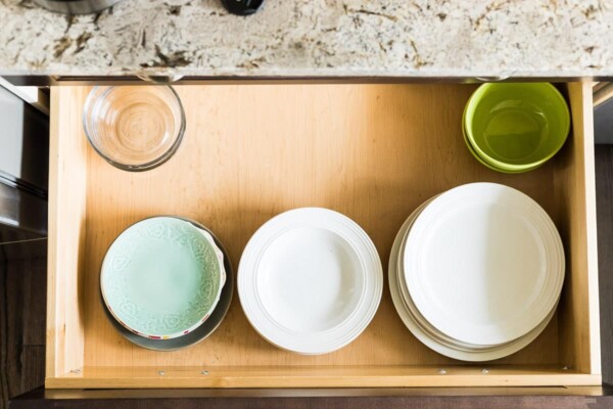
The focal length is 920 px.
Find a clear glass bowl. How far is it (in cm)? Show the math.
Location: (134, 125)
Endpoints: (83, 119), (184, 130)
Size in pixels = √((184 - 83)² + (130 - 119)²) = 102 px
Real size ≈ 15.8 cm
Depth = focal length · real size / size in pixels = 920 · 15.8 / 102 = 142.5 cm
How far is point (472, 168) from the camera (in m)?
1.429
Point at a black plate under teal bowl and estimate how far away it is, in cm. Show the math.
Location: (199, 329)
Endpoints: (142, 347), (233, 273)
Size in pixels = √((233 - 142)² + (347 - 273)²) = 117 px
Real size ≈ 17.7 cm
Depth = focal length · real size / size in pixels = 920 · 17.7 / 117 = 139.2 cm
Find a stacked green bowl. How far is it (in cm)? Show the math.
Location: (515, 125)
Endpoints: (463, 132), (569, 117)
Size in pixels = √((569 - 463)² + (132 - 117)²) = 107 px
Real size ≈ 16.7 cm
Depth = focal length · real size / size in pixels = 920 · 16.7 / 107 = 143.6 cm
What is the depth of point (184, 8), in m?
0.904
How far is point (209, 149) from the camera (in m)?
1.428
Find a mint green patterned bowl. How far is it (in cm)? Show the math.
Location: (161, 277)
Endpoints: (109, 310), (215, 244)
Size in pixels = √((215 - 109)² + (310 - 244)²) = 125 px
Real size ≈ 18.6 cm
Depth = focal length · real size / size in pixels = 920 · 18.6 / 125 = 136.9 cm
